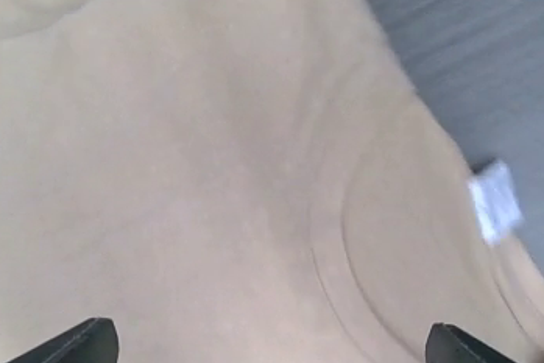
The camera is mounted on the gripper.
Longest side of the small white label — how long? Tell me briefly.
Best guess, 4.0 centimetres.
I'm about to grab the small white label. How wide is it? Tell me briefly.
That'd be about 2.1 centimetres.
